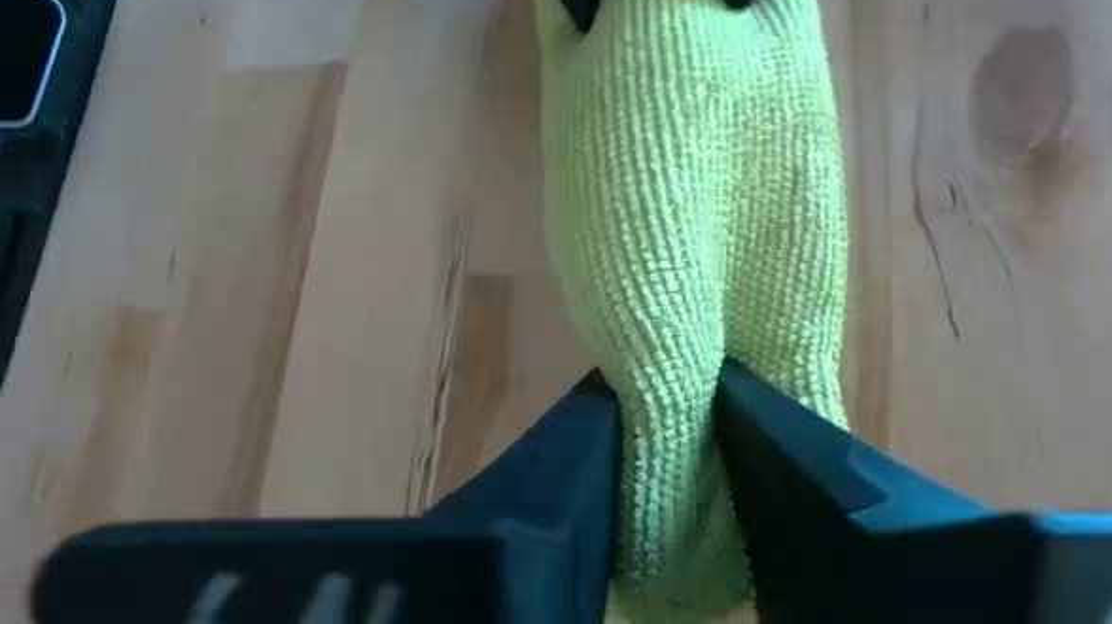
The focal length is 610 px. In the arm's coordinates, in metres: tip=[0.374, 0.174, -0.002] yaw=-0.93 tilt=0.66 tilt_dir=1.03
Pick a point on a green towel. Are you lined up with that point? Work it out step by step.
Green towel: at (695, 190)
Going straight down, the gripper lands at: (675, 389)
Offset right in the picture ≈ 0.009 m
Offset up in the picture ≈ 0.027 m
Picture right, in the arm's axes = (cos(yaw), sin(yaw)) = (cos(-0.93), sin(-0.93)) = (0.598, -0.802)
Picture up, in the arm's axes = (-sin(yaw), cos(yaw)) = (0.802, 0.598)
Move = offset right · picture right + offset up · picture up = 0.009 · (0.598, -0.802) + 0.027 · (0.802, 0.598) = (0.027, 0.009) m
Goal = tip + move = (0.374, 0.174) + (0.027, 0.009) = (0.401, 0.183) m
Distance to move = √(0.027² + 0.009²) = 0.028 m
Lined up (within 0.02 m)? 0.028 ≥ 0.02, so no
